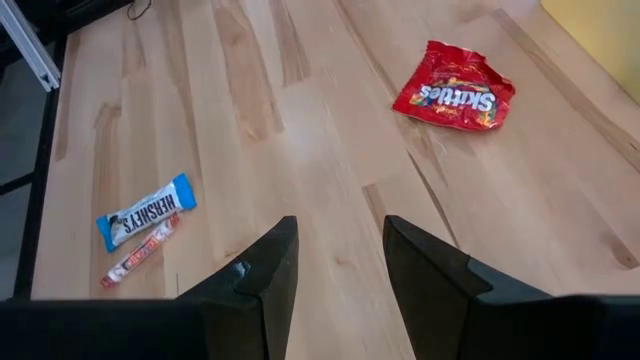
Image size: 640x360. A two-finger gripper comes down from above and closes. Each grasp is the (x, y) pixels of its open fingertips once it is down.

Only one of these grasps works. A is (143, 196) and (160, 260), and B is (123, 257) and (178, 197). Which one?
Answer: A

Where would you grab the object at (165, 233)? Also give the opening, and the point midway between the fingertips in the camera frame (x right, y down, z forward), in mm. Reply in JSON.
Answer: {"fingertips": [[138, 197], [148, 276]], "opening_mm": 80, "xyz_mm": [-154, 50, 286]}

